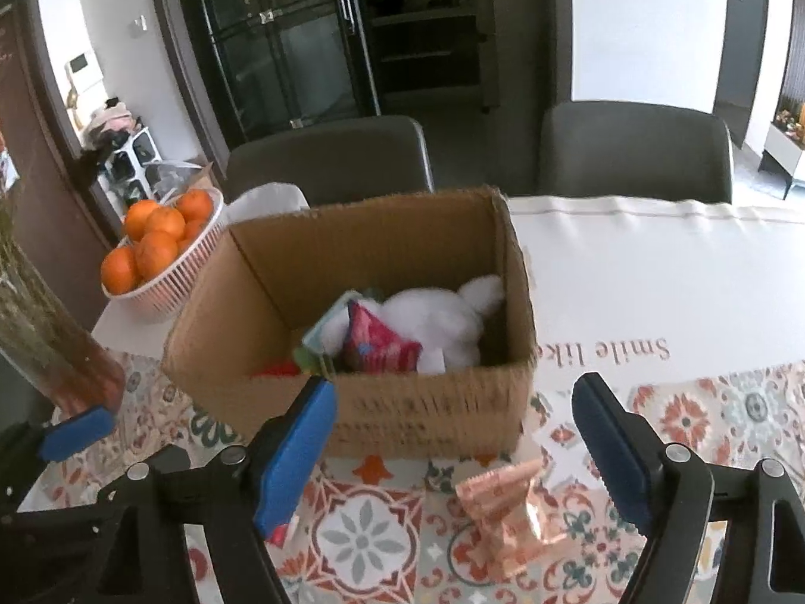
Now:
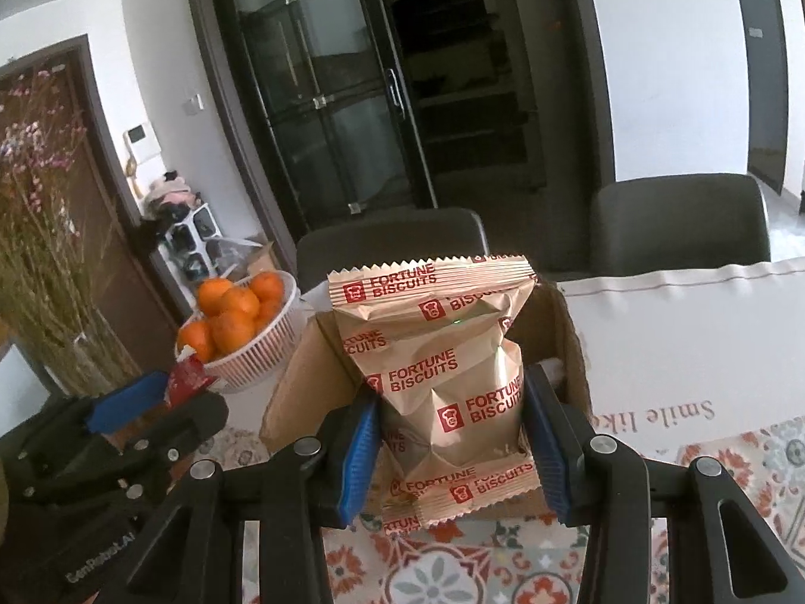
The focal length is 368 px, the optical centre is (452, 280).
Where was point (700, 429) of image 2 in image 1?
[654, 369]
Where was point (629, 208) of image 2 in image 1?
[585, 129]
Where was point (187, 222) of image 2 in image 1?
[126, 148]
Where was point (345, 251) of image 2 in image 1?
[276, 161]
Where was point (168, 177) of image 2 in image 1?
[109, 104]
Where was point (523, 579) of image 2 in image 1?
[459, 528]
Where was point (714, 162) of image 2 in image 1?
[679, 99]
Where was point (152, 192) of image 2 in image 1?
[92, 121]
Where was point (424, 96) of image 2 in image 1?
[379, 15]
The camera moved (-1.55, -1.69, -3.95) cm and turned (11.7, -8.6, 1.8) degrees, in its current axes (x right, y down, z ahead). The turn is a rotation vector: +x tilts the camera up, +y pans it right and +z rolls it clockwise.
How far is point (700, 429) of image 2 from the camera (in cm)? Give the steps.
Same point in image 1: (654, 369)
Lens distortion: too large to triangulate
Depth by eye ≈ 29.1 cm
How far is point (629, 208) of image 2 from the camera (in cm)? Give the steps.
Same point in image 1: (585, 129)
Lens distortion: too large to triangulate
Depth by eye ≈ 54.5 cm
